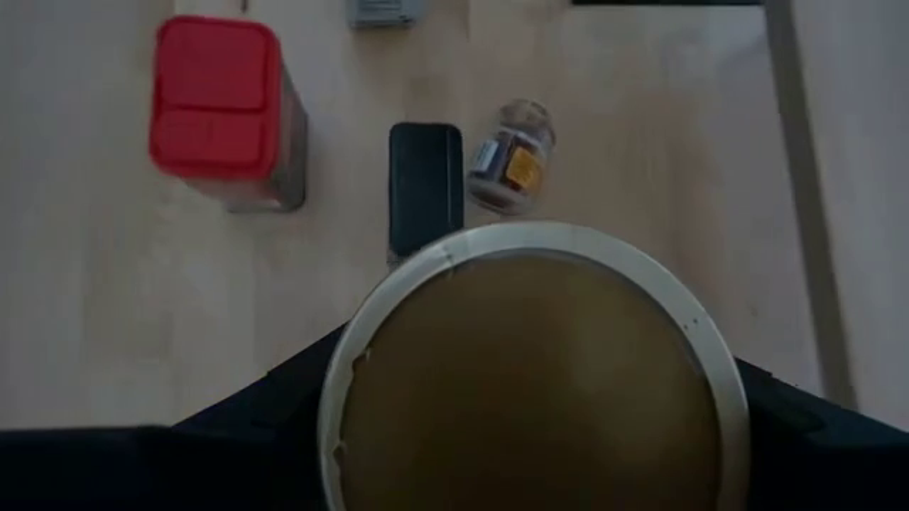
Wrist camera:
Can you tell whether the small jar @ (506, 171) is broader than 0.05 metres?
No.
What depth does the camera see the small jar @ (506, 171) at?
243 millimetres.
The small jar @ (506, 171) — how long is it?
65 millimetres.
